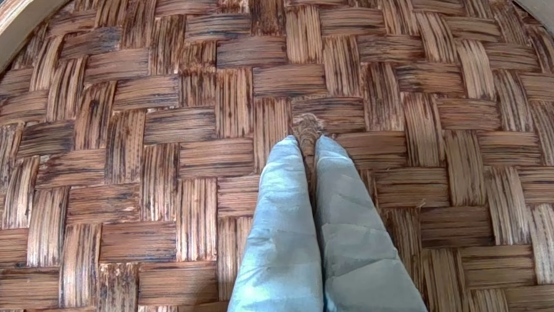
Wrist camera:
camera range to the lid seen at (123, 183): 14 cm
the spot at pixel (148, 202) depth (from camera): 14 cm
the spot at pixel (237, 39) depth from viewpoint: 15 cm
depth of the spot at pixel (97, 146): 14 cm
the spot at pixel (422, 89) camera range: 15 cm
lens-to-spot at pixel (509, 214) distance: 14 cm
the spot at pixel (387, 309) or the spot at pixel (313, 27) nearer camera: the spot at pixel (387, 309)
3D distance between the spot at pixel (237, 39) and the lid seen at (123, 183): 7 cm
